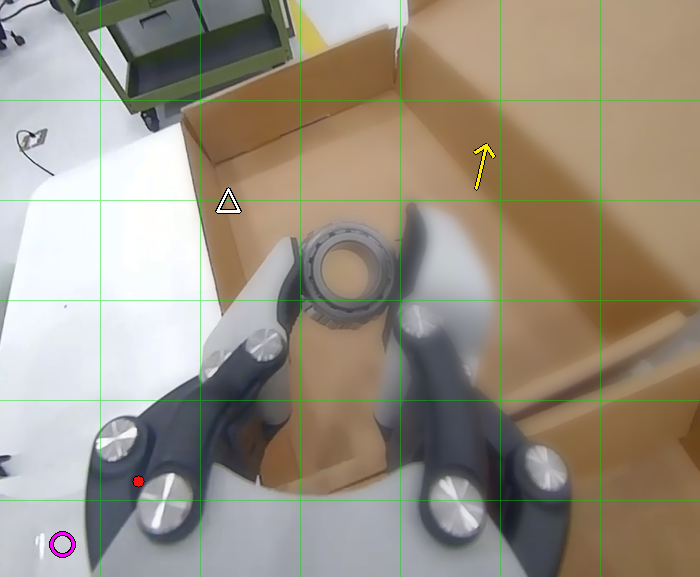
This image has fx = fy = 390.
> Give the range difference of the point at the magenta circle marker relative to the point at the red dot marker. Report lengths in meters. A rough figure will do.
About 0.17 m
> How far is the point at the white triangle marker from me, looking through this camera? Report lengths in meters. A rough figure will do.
About 0.34 m
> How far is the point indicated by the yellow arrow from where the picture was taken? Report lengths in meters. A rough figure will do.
About 0.27 m
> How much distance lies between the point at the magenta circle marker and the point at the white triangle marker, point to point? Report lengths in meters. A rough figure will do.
About 0.27 m
